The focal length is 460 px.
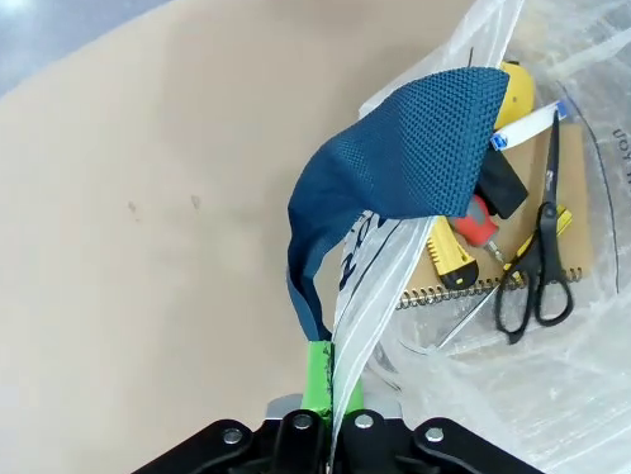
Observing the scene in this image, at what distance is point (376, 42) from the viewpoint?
39.8 centimetres

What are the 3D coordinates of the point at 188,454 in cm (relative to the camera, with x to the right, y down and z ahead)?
(-2.8, 4.7, 8.9)

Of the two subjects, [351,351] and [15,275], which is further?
[15,275]

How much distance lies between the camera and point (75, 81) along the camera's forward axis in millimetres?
397

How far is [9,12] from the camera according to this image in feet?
3.905

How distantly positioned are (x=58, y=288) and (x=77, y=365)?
77 mm

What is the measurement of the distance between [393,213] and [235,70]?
1.095 ft

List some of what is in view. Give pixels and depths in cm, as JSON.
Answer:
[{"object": "blue handle", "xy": [407, 162], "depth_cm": 10.2}]

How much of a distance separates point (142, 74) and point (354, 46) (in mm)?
201

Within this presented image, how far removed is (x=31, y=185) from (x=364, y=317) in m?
0.412

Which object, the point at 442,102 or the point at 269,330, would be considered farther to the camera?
the point at 269,330

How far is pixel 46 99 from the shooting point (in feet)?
1.300

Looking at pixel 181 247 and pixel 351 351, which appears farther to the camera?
pixel 181 247

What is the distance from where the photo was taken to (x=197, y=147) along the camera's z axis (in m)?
0.398

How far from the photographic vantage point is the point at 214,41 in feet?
1.307

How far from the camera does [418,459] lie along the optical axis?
0.090m

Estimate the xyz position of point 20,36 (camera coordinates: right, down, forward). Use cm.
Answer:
(-98.3, -66.0, 119.1)

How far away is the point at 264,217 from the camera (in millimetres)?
398
